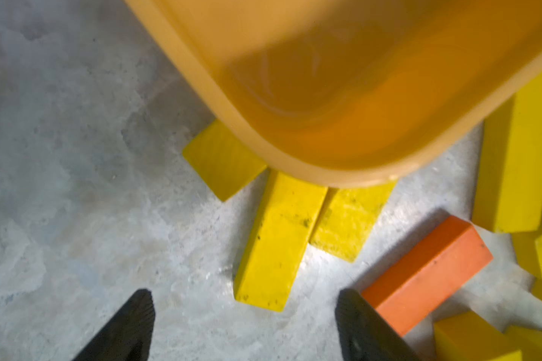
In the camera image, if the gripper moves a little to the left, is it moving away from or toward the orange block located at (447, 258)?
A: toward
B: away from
B
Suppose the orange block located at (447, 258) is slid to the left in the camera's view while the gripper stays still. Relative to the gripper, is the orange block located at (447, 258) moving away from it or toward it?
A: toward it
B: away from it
A
